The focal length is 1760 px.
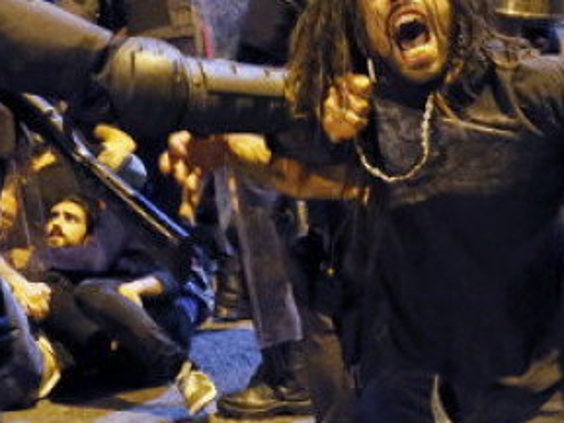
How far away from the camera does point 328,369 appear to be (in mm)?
4648

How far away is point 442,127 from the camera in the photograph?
3.16 metres

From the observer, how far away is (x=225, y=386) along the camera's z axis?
6.53 m

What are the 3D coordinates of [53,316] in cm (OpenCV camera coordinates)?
(-83, 38, 652)

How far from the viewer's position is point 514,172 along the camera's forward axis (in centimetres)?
315

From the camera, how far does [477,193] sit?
123 inches

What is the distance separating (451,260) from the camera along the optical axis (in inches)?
124

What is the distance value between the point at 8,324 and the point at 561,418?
1.21 meters

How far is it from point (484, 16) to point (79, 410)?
3.44 m

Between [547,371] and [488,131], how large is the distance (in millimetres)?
446

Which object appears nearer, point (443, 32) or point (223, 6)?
point (443, 32)

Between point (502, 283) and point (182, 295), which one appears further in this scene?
point (182, 295)

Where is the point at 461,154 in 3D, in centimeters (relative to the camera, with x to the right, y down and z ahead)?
(32, -10, 314)

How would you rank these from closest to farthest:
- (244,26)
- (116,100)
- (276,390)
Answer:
(116,100), (244,26), (276,390)

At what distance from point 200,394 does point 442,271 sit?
2.84m

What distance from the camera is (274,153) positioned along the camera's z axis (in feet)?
11.1

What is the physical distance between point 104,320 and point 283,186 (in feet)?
10.2

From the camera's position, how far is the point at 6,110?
3.62m

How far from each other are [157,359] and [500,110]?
3.15 m

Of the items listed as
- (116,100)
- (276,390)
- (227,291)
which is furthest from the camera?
(227,291)

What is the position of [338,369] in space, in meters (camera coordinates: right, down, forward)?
(0.15, 0.42, 4.64)

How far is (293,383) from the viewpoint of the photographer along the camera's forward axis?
6105 mm

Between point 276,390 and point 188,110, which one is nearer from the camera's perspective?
point 188,110
